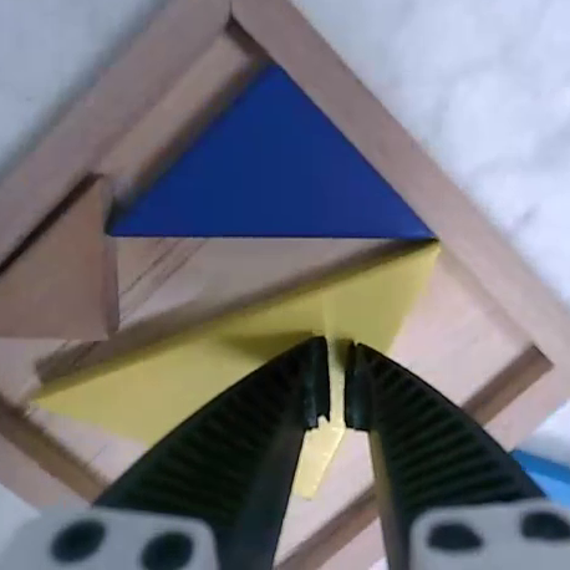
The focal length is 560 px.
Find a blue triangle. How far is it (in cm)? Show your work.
Location: (271, 171)
Opposite edges: (271, 237), (272, 65)
Span in pixels = √((272 − 271)² + (237 − 65)²) = 172 px
True span ≈ 3.4 cm
Depth = focal length × true span / span in pixels = 560 × 3.4 / 172 = 11.1 cm
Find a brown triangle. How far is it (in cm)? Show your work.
Location: (56, 290)
Opposite edges: (21, 251), (107, 335)
Span in pixels = √((107 − 21)² + (335 − 251)²) = 120 px
True span ≈ 2.4 cm
Depth = focal length × true span / span in pixels = 560 × 2.4 / 120 = 11.2 cm
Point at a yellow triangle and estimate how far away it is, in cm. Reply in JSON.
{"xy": [138, 395], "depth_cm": 12.8}
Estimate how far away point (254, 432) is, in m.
0.10
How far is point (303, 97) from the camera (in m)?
0.11
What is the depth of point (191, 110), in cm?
11.4
